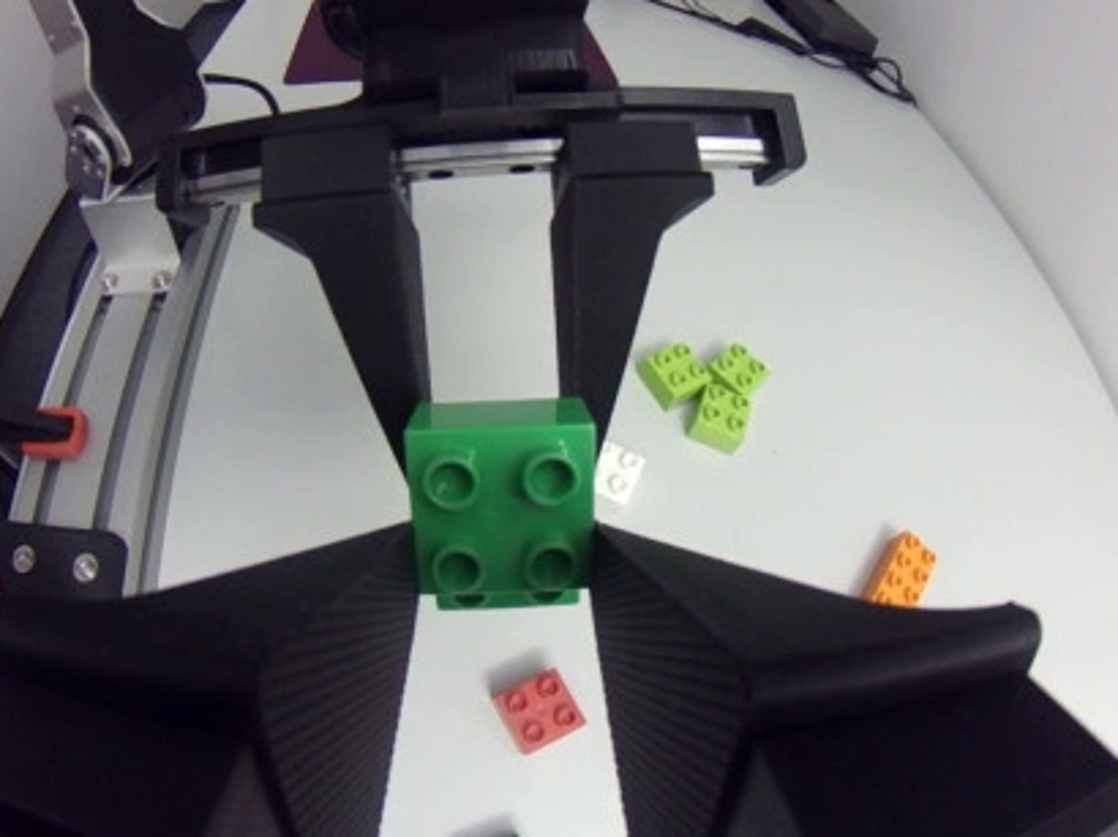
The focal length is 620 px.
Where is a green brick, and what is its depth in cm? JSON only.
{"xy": [503, 500], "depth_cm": 10.9}
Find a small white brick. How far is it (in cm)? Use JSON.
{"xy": [620, 478], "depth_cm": 31.9}
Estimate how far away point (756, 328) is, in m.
0.422
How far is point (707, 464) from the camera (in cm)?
35.4
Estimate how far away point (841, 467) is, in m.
0.362
